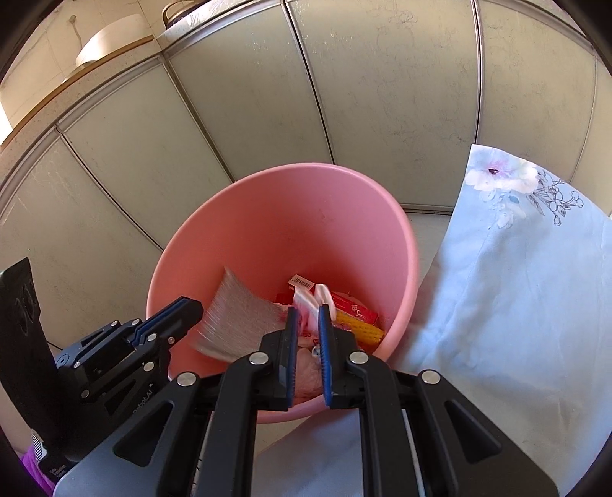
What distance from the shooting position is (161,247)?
549 millimetres

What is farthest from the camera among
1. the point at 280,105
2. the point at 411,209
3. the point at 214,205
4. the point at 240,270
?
the point at 411,209

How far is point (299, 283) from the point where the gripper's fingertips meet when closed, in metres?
0.21

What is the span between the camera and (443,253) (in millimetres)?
146

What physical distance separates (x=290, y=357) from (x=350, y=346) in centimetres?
2.5

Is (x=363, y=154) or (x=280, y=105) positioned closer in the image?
(x=280, y=105)

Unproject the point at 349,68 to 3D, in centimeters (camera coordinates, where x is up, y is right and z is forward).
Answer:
(40.3, 9.4, 39.6)

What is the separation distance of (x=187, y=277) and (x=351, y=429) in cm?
20.2

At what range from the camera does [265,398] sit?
0.212 ft

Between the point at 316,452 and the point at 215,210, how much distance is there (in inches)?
9.10

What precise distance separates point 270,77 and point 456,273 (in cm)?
57.7

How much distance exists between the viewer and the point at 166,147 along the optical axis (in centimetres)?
51.5

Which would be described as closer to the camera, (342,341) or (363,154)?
(342,341)

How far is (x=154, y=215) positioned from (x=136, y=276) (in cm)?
16.7

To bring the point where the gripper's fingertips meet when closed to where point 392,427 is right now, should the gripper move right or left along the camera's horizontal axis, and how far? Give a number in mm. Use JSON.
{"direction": "right", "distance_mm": 21}

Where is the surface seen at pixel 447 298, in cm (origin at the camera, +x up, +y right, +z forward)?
(-2.7, 8.1, 11.7)

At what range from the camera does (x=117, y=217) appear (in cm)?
41.1

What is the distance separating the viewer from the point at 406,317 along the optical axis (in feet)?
0.36

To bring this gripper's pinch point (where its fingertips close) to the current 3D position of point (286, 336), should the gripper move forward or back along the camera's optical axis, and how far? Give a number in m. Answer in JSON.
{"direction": "back", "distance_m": 0.034}

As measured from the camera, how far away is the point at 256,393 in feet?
0.21

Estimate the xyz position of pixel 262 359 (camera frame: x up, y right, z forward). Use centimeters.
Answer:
(-3.9, -1.6, 7.7)

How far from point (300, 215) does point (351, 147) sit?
0.42 m

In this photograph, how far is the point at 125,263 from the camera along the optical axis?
44.2 cm

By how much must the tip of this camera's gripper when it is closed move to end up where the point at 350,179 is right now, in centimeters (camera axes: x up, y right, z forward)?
(10.0, 3.6, 6.7)

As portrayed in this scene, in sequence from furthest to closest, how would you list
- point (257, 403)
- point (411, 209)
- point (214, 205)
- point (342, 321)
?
point (411, 209)
point (342, 321)
point (214, 205)
point (257, 403)

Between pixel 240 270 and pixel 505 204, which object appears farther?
pixel 240 270

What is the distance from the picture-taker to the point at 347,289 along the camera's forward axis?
33.8 centimetres
